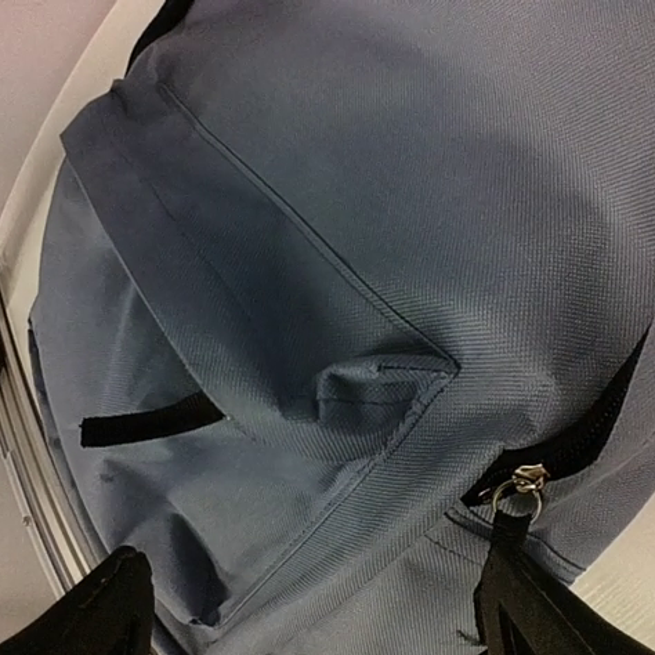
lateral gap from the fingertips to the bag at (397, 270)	2.2 cm right
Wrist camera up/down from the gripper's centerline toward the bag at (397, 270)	Up
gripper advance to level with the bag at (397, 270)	8.4 cm
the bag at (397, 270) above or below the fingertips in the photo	Above
